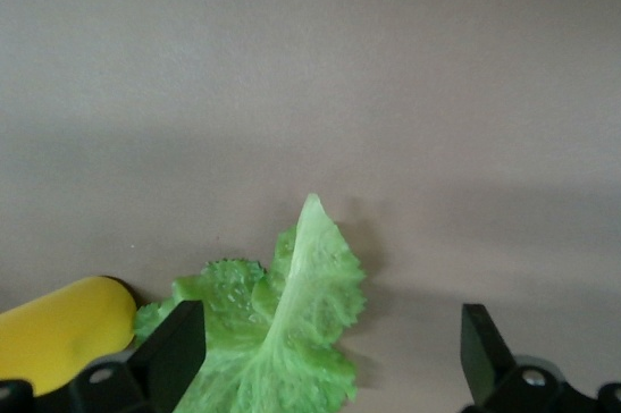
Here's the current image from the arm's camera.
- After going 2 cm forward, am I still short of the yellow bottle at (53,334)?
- yes
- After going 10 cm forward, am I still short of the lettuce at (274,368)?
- no
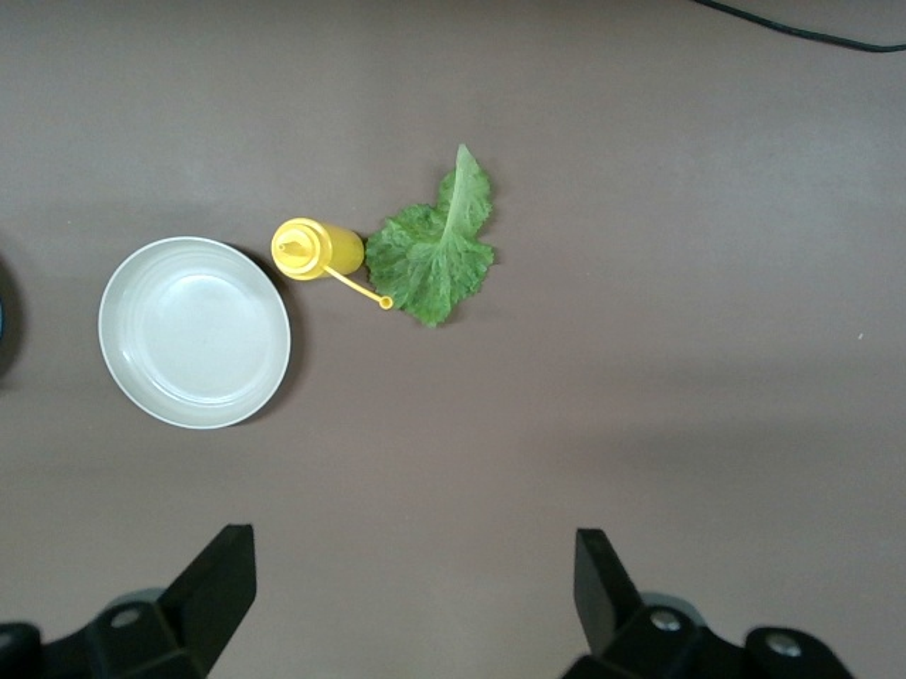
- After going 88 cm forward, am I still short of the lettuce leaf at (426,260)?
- no
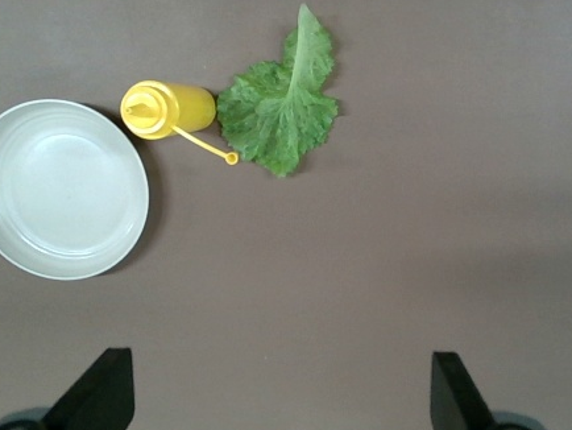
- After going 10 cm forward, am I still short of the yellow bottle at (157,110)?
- yes
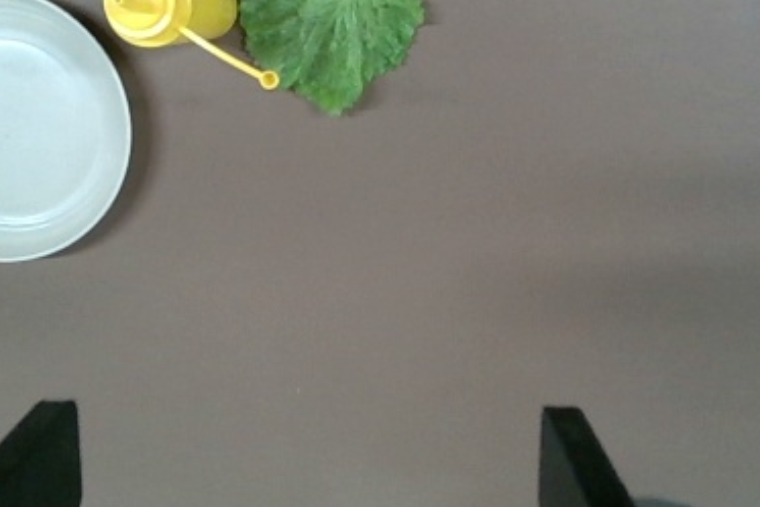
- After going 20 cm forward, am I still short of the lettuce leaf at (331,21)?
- yes
